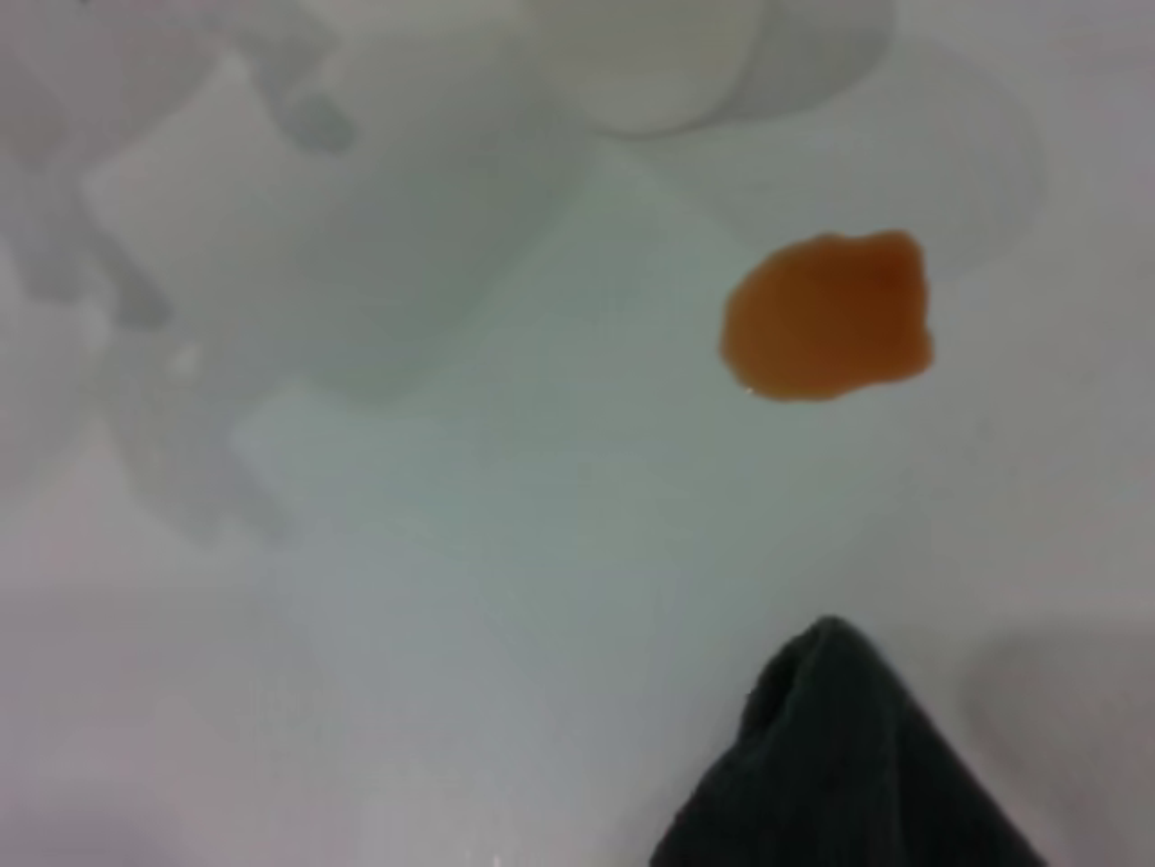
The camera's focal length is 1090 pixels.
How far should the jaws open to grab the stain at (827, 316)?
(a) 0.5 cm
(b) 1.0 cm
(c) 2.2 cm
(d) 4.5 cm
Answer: d
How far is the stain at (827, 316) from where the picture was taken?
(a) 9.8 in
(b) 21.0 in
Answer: a
